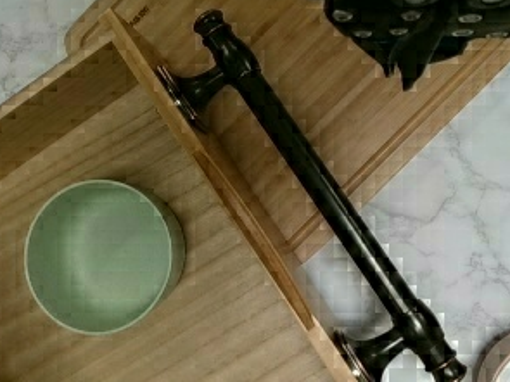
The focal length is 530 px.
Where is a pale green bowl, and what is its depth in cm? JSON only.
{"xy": [101, 256], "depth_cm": 43.9}
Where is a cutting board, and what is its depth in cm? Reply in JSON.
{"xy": [334, 63], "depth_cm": 45.8}
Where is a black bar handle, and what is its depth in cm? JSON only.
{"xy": [308, 182], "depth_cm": 37.7}
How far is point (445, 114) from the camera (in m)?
0.456
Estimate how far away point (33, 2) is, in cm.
49.5
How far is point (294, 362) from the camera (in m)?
0.432
